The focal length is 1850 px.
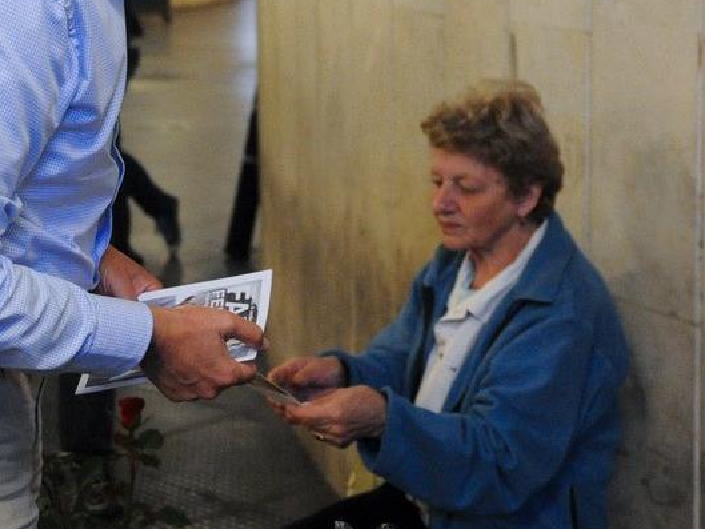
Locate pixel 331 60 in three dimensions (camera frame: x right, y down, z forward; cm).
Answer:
(-6, -56, 507)

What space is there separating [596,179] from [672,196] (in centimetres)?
27

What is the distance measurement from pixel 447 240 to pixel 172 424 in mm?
2771

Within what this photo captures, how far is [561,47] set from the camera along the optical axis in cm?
354

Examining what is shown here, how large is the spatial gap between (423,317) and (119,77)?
1.53m

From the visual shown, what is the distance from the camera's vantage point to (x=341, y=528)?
252 cm

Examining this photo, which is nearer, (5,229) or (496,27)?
(5,229)

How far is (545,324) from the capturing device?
3.12 metres

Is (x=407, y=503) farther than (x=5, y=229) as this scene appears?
Yes

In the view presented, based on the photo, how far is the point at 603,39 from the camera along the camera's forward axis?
3.39 meters

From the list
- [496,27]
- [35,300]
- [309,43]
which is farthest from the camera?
[309,43]

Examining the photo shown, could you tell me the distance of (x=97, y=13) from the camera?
2.01m

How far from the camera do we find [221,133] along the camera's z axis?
12.1 metres

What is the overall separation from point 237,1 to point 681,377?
20.6 metres

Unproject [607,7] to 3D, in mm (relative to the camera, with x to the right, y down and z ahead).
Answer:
(464, -469, 3362)

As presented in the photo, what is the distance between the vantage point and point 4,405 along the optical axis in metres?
2.15

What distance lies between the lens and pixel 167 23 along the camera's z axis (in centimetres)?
2042

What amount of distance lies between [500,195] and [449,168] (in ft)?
0.33

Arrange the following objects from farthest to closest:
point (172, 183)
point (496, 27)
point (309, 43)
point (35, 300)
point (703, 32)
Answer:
point (172, 183) → point (309, 43) → point (496, 27) → point (703, 32) → point (35, 300)

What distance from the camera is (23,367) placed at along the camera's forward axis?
1981 mm

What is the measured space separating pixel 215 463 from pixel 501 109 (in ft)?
8.46

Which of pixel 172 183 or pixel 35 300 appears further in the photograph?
pixel 172 183

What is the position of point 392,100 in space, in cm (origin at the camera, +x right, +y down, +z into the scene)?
(10, -40, 449)
